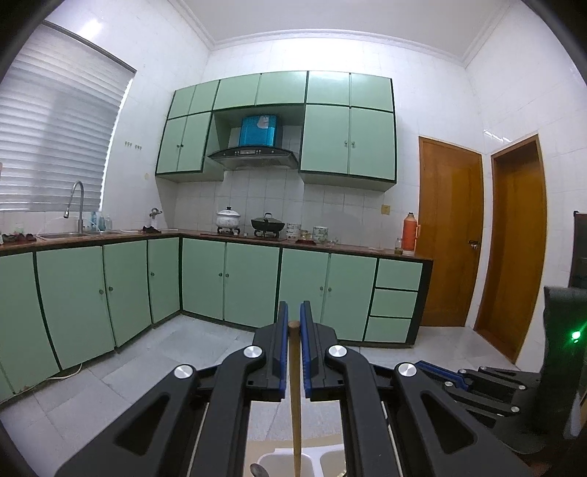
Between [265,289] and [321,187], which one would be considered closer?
[265,289]

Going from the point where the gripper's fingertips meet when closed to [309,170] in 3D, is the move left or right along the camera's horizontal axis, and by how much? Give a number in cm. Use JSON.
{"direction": "right", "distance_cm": 12.6}

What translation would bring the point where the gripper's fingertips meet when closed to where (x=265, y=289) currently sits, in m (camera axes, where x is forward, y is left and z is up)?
(1.604, 0.221, -0.271)

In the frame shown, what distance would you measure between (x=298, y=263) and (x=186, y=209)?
1558 millimetres

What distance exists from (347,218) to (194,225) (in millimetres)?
1647

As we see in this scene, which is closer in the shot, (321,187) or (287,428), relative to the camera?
(287,428)

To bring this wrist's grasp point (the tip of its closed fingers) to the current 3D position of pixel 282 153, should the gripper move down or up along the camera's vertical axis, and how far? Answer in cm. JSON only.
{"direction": "up", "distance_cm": 80.3}

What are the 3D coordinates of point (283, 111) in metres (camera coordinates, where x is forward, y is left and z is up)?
(1.783, 0.098, 1.267)

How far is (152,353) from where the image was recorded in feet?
3.920

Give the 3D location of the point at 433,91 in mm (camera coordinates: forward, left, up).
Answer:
(1772, -1646, 1878)

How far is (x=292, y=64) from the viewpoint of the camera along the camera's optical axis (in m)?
2.005

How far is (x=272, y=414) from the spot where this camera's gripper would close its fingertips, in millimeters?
1113

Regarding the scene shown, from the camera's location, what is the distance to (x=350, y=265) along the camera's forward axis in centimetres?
160.1

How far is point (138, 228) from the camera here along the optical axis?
1813 millimetres

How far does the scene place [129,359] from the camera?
40.71 inches

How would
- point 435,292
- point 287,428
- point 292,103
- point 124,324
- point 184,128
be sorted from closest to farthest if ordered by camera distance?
point 287,428
point 124,324
point 292,103
point 184,128
point 435,292

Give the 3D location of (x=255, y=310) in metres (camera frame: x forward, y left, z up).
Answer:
(1.771, 0.314, -0.495)

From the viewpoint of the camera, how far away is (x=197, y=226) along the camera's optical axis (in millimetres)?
2354

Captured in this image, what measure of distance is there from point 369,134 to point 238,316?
6.084ft

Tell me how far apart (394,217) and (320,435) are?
1.907 metres

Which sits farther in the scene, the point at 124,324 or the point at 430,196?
the point at 430,196

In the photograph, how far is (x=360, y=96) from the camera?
153.3 cm

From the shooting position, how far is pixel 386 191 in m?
2.005

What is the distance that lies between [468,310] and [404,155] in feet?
6.167

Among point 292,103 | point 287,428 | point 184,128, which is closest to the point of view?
point 287,428

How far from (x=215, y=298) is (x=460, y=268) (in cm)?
247.0

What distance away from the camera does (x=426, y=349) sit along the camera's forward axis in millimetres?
1564
